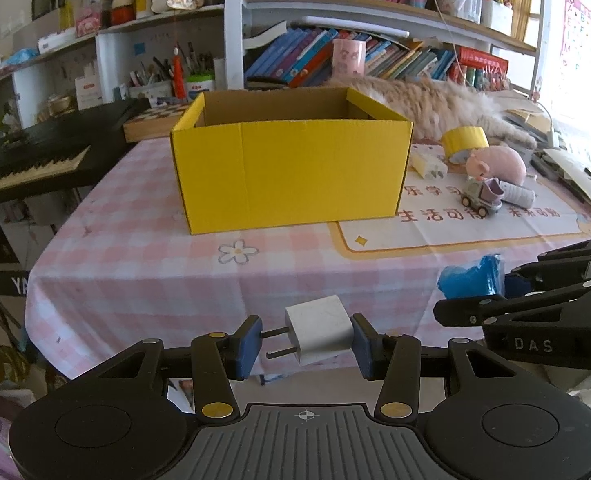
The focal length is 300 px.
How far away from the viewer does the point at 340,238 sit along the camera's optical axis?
0.310m

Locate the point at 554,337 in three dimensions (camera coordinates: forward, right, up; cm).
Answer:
(8.2, 10.0, -3.7)

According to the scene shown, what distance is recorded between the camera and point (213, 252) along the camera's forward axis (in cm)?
29.0

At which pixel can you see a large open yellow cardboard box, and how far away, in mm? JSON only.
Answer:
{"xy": [290, 169], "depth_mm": 284}

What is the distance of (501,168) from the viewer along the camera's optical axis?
1.261 feet

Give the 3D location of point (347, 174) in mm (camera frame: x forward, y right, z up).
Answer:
(297, 52, 66)

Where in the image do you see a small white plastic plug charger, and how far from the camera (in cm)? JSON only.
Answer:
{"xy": [318, 333], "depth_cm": 13.0}

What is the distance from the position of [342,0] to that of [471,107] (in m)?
0.407

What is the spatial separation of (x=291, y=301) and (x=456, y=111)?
1.896ft

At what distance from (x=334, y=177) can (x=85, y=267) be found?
10.98 inches

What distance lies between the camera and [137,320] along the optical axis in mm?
293

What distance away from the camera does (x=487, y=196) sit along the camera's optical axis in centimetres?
34.0

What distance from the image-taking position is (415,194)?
39.2 centimetres

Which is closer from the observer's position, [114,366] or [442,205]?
[114,366]

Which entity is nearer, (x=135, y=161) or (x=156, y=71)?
(x=135, y=161)

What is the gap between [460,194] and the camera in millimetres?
400

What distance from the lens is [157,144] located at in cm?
55.2

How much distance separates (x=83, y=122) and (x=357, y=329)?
84.9cm

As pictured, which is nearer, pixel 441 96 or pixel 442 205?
pixel 442 205
